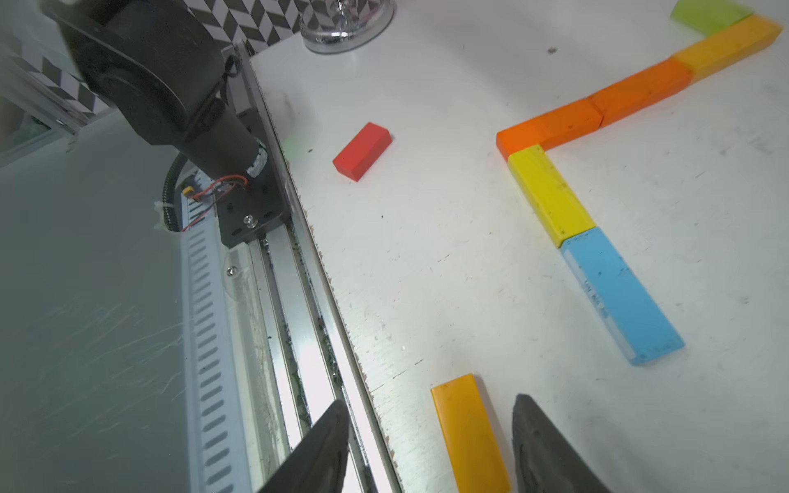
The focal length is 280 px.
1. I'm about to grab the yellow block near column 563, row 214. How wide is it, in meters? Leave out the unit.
0.033
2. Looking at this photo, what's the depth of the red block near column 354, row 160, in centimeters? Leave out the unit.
28.1
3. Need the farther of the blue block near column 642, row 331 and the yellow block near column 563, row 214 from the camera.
yellow block
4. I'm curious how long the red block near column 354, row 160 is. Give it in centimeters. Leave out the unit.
6.4
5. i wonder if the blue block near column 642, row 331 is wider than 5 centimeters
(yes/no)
No.
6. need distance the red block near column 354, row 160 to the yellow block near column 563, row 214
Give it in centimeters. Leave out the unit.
19.6
